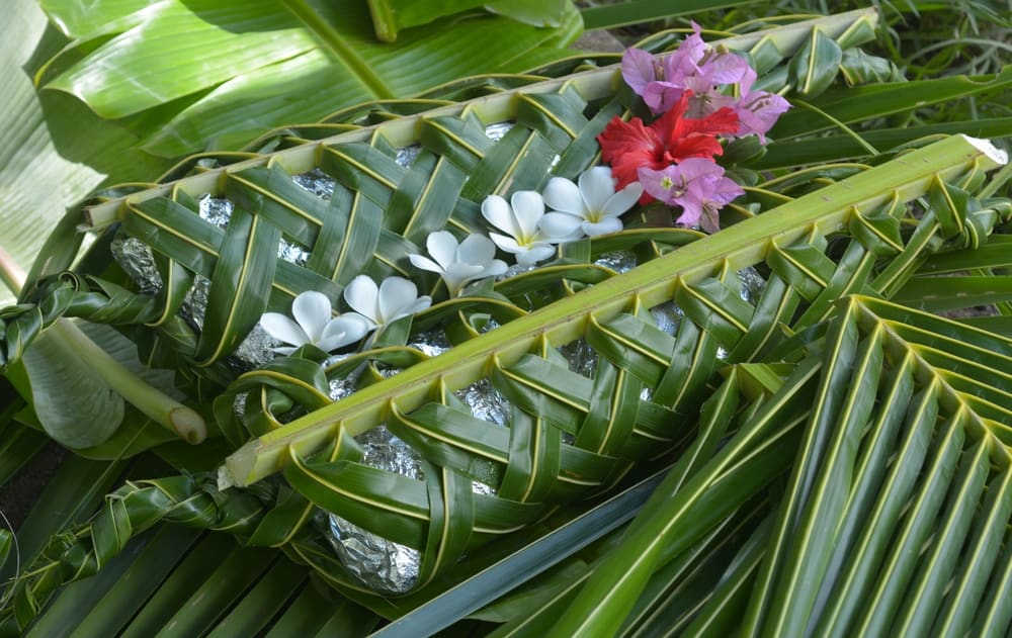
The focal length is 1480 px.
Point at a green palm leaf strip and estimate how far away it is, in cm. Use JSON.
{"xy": [497, 107], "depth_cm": 102.7}
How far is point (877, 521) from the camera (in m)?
0.813
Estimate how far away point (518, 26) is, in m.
1.236
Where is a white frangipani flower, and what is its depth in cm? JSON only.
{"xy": [314, 325], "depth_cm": 94.1}
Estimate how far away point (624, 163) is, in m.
1.015
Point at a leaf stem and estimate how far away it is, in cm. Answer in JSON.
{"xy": [132, 385], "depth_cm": 99.7}
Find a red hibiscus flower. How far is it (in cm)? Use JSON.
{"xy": [663, 140], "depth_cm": 103.4}
